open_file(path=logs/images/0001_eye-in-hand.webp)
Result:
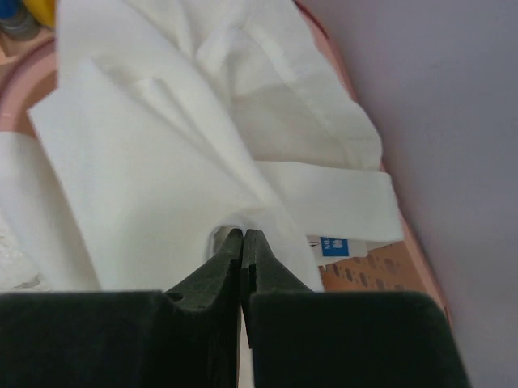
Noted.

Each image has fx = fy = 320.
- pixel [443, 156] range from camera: 16.8 cm
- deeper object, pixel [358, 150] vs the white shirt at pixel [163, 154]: pixel [358, 150]
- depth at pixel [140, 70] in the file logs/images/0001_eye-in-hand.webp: 15.1 cm
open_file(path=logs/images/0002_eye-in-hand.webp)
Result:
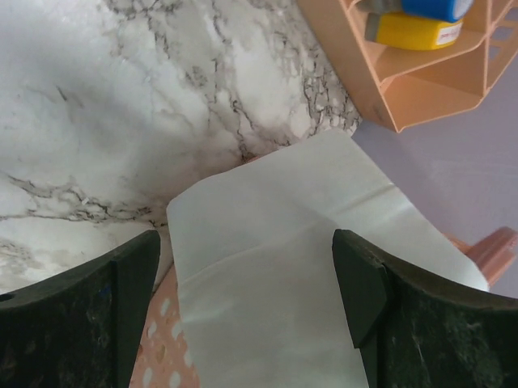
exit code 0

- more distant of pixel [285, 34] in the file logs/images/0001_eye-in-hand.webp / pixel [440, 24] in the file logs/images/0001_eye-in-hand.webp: pixel [285, 34] in the file logs/images/0001_eye-in-hand.webp
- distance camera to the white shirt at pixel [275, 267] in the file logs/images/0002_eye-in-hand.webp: 14.9 cm
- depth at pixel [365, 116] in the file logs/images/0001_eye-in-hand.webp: 18.3 cm
